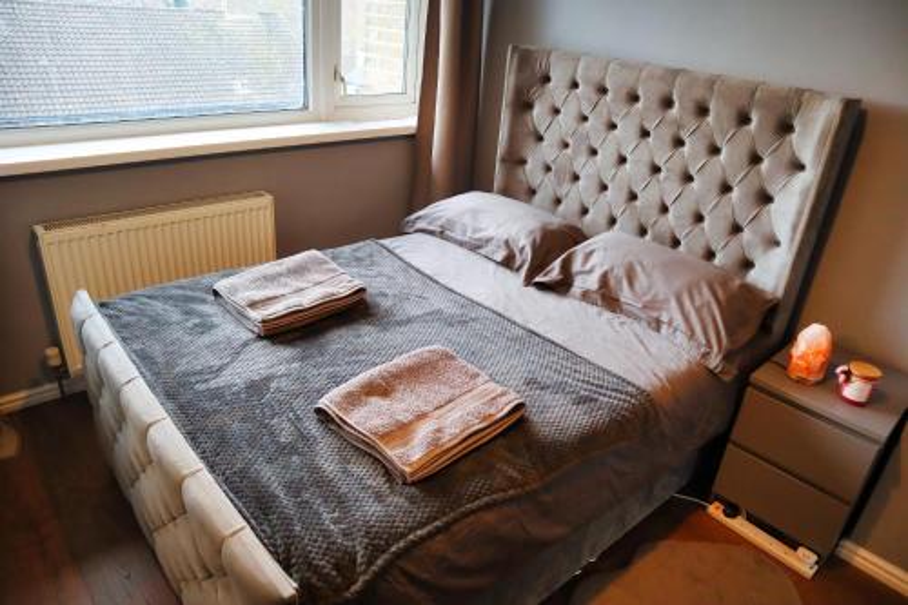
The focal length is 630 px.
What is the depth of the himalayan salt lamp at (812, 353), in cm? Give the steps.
Endpoints: (820, 323), (800, 382)
Actual size ≈ 17.6 cm
Size in pixels = √((820 − 800)² + (382 − 323)²) = 62 px
Distance from the camera = focal length × actual size ÷ size in pixels = 630 × 17.6 ÷ 62 = 178.8 cm
